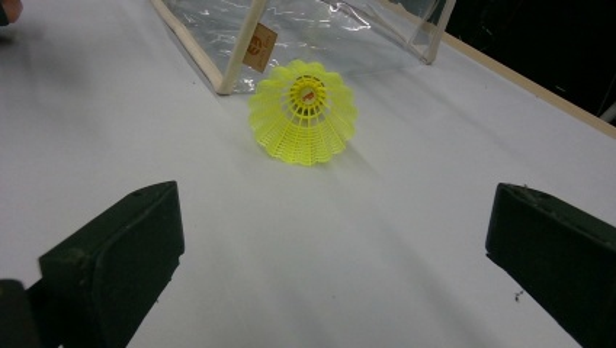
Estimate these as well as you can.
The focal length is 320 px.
What's the minimum gripper opening that fits around the yellow plastic shuttlecock near (304, 112), in cm? Just the number.
Answer: 6.4
